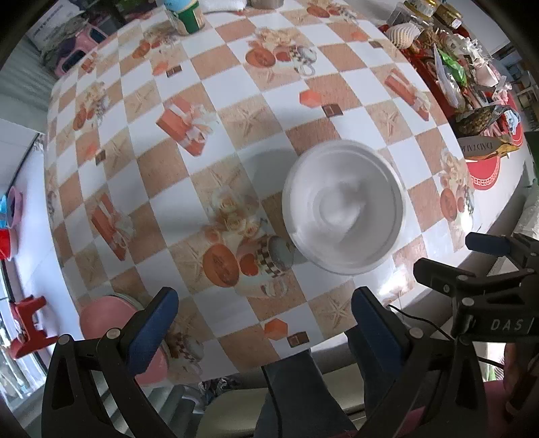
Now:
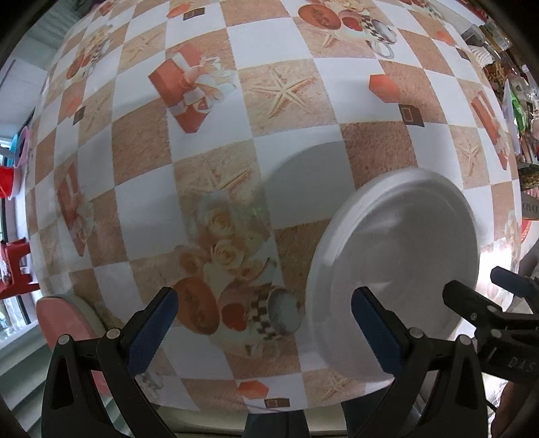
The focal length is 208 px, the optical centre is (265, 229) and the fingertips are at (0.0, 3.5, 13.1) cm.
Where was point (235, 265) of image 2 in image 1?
[242, 228]
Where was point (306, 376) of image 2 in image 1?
[311, 305]
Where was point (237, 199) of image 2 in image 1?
[235, 188]
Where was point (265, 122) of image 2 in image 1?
[241, 141]
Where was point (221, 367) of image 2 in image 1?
[247, 313]
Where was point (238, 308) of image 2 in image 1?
[250, 257]
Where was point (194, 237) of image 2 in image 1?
[212, 217]
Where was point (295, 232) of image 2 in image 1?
[273, 199]
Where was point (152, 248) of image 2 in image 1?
[184, 233]
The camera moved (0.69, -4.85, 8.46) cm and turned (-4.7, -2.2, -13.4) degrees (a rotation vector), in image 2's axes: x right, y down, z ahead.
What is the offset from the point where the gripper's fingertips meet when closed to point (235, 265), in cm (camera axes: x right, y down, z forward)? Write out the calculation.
Match in image 1: (242, 228)
Lens distortion: small
Corrected for the turn = (242, 228) rotated by (4.7, 2.2, 13.4) degrees = (253, 207)
Parallax in y = 207 - 265 = -58 px
Pixels from centre = 207 - 229 = -22 px
Depth = (focal length * move down - pixels from centre * move ahead) / parallax = (208 * (-4.85) - (-22) * 8.46) / (-58) = (-1008.8 - (-186.12)) / (-58) = -822.68 / (-58) = 14.2 cm
Right of the camera = (x - centre x) * depth / focal length = (235 - 265) * 14.2 / 208 = -2.0 cm
Down from the camera = (y - centre y) * depth / focal length = (265 - 229) * 14.2 / 208 = 2.5 cm
From the fingertips = (right, down, depth) - fingertips = (-2.0, 2.5, 14.2) - (0.0, 3.5, 13.1) = (-2.0, -1.0, 1.1) cm
Between the fingers? maybe
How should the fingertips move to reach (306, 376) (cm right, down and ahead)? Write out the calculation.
Match in image 1: (311, 305)
Lens distortion: too large to triangulate
Depth by eye: about 14.6 cm
Right of the camera: about 3.5 cm
Down from the camera: about 12.9 cm
From the fingertips = (right, down, depth) - fingertips = (3.5, 12.9, 14.6) - (0.0, 3.5, 13.1) = (3.5, 9.4, 1.5) cm
Between the fingers? no
